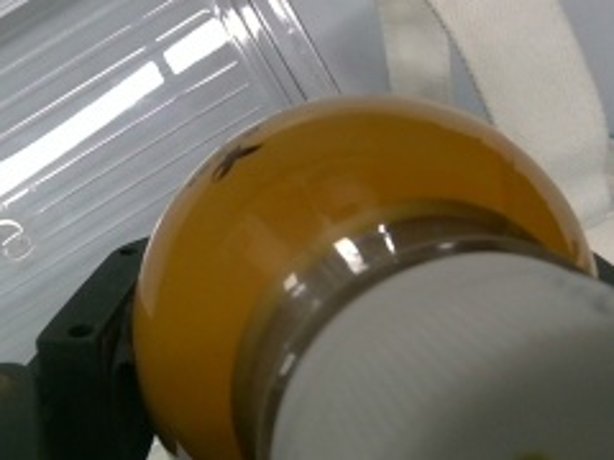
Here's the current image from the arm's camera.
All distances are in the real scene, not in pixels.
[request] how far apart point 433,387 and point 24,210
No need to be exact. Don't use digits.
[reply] twenty-one centimetres
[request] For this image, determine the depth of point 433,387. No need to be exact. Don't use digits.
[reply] five centimetres
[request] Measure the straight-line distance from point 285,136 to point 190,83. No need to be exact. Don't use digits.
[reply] fifteen centimetres
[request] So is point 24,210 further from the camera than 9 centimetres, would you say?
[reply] yes
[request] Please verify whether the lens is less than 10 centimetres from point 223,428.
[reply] yes
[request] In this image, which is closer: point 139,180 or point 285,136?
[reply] point 285,136
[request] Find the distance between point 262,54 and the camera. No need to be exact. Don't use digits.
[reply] twenty-three centimetres
